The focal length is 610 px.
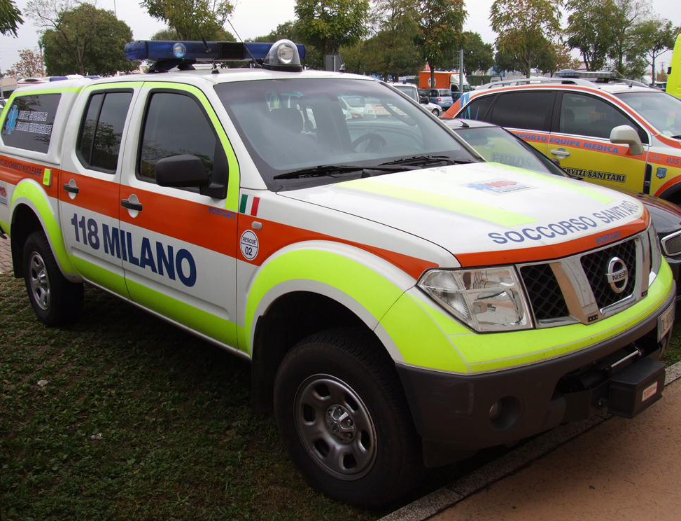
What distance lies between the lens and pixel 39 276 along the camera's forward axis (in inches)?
201

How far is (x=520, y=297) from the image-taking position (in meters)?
2.37

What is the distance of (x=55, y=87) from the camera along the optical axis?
193 inches

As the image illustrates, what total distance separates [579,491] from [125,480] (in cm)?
220

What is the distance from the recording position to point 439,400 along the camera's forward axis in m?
2.29

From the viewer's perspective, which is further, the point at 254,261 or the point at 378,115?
the point at 378,115

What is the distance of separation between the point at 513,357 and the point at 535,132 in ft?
19.1

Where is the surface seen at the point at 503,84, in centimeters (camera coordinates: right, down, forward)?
(218, -235, 818)

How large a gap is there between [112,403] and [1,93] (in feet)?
190

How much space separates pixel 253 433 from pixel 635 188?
4968 millimetres

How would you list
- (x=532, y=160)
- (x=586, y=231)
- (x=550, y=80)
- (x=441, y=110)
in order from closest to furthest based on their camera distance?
(x=586, y=231)
(x=532, y=160)
(x=550, y=80)
(x=441, y=110)

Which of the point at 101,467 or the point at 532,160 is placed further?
the point at 532,160

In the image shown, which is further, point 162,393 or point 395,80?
point 395,80

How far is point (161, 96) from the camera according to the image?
12.3 ft

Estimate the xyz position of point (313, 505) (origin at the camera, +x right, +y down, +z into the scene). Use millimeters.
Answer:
(-123, 1136, 2838)

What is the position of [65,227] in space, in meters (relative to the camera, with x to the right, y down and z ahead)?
(-2.06, -0.24, 4.57)

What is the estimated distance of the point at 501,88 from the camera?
8.10 meters

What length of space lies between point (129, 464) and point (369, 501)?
4.44 feet

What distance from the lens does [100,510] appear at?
9.39ft

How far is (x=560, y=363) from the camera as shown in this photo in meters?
2.36

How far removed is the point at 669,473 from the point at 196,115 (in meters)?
3.07

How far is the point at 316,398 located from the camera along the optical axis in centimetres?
277

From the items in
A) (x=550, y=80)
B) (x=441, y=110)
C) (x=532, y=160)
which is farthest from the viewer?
(x=441, y=110)
